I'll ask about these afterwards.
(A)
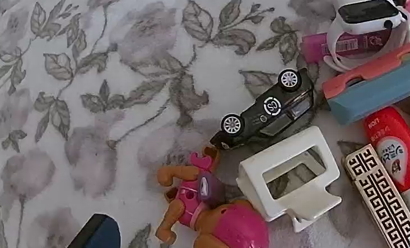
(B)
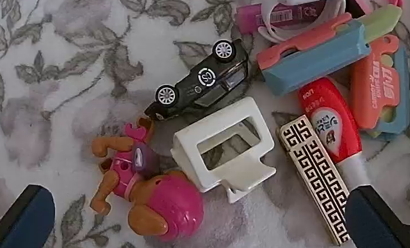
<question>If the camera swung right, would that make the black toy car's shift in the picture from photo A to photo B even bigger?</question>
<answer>yes</answer>
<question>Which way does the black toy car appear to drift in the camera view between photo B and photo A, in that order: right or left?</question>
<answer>right</answer>
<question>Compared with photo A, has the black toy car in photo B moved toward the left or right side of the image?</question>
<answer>left</answer>
